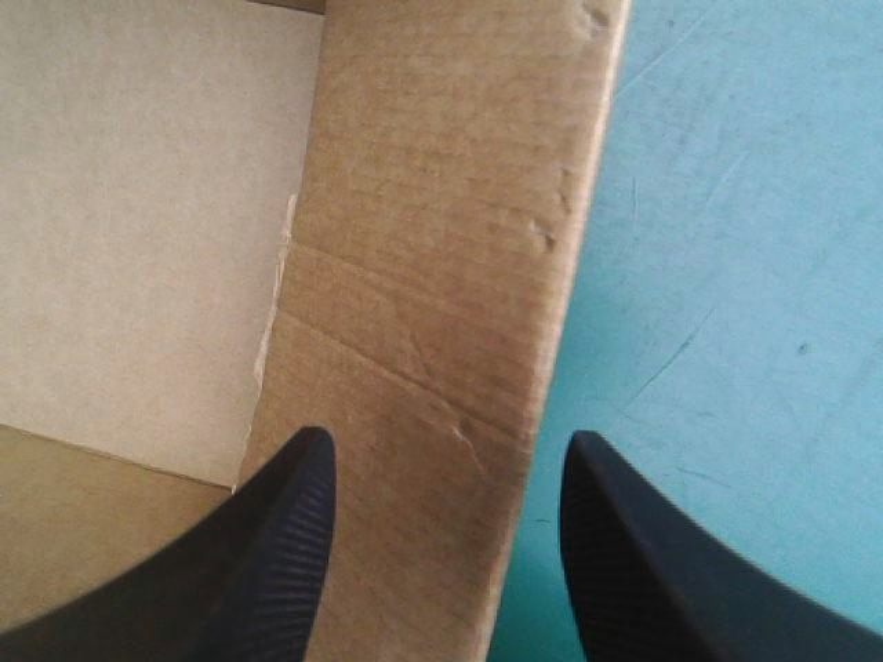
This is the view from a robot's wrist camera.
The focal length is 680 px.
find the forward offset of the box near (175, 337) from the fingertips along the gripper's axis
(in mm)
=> Approx. 127 millimeters
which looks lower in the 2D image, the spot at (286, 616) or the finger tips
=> The spot at (286, 616)
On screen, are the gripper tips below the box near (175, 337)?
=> Yes
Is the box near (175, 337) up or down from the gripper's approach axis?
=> Down
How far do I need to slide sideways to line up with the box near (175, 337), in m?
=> Left: 0.099 meters
